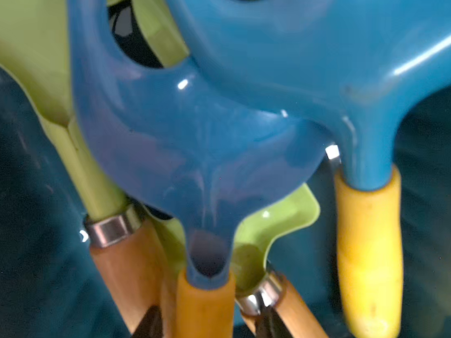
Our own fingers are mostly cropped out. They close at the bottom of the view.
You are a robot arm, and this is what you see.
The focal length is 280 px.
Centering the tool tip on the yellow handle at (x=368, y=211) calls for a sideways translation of 0.047 metres right.
